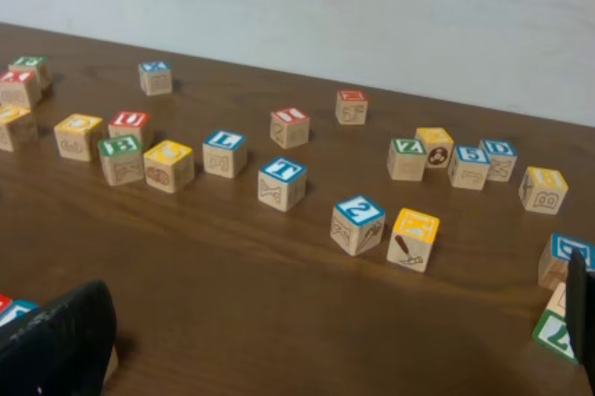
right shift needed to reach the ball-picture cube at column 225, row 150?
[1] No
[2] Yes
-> [1] No
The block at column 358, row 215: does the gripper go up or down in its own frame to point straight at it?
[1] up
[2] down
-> [2] down
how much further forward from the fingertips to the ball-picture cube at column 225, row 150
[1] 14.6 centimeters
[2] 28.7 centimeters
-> [2] 28.7 centimeters
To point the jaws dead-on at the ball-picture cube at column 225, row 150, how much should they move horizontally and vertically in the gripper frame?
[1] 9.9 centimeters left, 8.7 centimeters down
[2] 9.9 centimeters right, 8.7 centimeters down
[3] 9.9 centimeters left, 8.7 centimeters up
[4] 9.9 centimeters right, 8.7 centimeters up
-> [1] 9.9 centimeters left, 8.7 centimeters down
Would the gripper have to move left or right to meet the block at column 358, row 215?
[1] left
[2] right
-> [2] right
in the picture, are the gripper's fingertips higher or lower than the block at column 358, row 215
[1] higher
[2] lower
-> [2] lower
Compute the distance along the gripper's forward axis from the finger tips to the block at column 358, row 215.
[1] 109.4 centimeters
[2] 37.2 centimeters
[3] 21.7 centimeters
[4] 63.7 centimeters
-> [3] 21.7 centimeters
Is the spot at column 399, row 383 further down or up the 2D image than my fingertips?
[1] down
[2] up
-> [1] down
